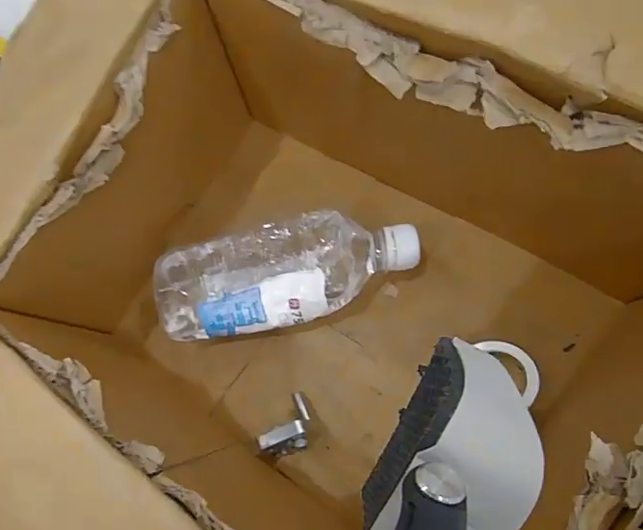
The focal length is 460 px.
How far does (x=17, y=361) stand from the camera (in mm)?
218

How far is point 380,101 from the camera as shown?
28.7cm

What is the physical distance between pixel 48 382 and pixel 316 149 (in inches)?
10.88

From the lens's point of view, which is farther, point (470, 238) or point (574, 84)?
point (470, 238)

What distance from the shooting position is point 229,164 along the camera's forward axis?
40.5 centimetres

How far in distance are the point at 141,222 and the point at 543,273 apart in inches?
11.41

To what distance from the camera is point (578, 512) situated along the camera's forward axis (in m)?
0.20

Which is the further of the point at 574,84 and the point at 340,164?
the point at 340,164

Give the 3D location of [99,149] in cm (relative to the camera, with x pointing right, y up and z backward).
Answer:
(-13.3, 7.0, -26.5)

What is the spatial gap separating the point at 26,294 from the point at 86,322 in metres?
0.07

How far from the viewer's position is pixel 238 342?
0.37m

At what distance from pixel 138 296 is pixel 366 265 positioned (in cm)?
19.6

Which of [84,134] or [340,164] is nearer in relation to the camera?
[84,134]

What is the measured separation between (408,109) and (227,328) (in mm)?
184

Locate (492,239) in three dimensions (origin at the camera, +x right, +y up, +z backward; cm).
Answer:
(11.6, 1.5, -36.8)

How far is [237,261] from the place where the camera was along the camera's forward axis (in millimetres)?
340

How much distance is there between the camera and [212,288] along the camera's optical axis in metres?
0.34

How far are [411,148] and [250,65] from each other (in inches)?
4.73

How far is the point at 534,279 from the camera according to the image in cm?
35.8

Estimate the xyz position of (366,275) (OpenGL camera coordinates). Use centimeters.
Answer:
(2.7, -0.9, -34.0)

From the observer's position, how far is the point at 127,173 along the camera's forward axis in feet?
0.98
